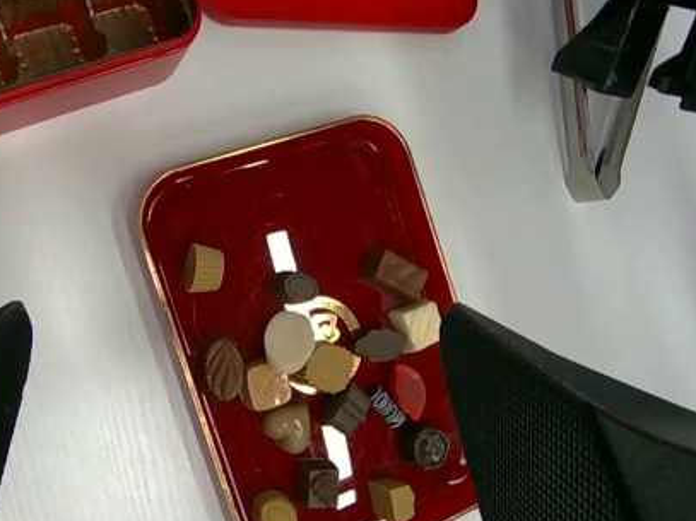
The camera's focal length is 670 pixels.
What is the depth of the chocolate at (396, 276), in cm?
39.3
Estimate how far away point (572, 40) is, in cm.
41.2
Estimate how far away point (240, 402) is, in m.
0.367
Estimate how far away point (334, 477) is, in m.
0.365
